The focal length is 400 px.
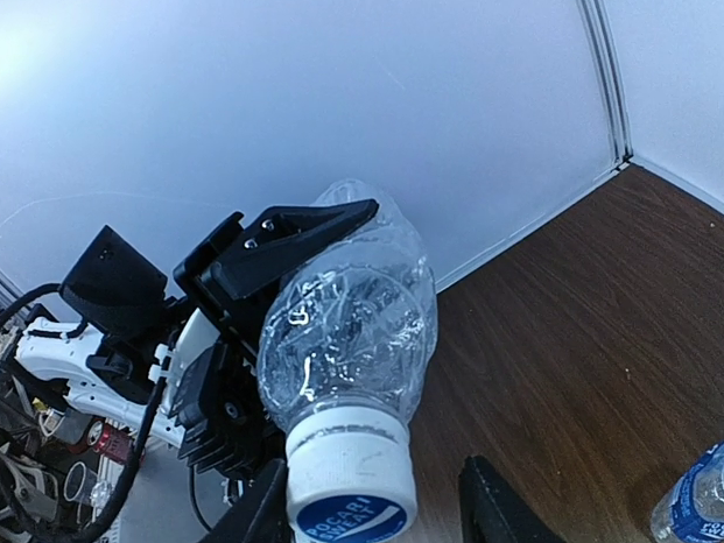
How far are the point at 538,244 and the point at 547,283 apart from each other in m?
0.08

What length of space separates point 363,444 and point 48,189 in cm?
56.9

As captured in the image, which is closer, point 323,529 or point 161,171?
point 323,529

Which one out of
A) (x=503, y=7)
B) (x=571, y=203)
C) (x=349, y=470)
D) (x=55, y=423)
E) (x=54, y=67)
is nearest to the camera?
(x=349, y=470)

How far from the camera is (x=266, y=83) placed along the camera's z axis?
435 millimetres

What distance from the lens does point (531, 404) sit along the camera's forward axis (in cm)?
40.8

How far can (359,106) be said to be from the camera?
480 mm

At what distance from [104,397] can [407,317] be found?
0.42 meters

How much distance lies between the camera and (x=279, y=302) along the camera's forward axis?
0.14 m

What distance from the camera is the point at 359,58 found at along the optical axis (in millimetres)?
445

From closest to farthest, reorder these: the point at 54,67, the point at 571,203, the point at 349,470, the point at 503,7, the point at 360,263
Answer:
the point at 349,470 → the point at 360,263 → the point at 54,67 → the point at 503,7 → the point at 571,203

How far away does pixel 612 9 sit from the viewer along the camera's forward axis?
42.1 cm

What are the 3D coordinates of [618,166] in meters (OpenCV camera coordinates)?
(0.471, -0.193, 0.604)

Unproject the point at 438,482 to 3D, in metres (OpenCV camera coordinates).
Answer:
(0.086, 0.240, 0.399)

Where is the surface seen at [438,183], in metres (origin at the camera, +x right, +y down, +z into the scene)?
(0.114, -0.130, 0.569)

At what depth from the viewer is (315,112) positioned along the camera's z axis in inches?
18.52

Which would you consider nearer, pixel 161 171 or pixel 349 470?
pixel 349 470

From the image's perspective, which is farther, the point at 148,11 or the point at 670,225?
the point at 670,225

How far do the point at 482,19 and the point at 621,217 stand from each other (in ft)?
1.16

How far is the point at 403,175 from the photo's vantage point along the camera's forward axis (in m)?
0.55

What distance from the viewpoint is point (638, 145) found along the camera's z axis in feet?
1.86

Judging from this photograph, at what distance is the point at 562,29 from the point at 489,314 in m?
0.45

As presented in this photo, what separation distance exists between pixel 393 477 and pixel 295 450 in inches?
0.99
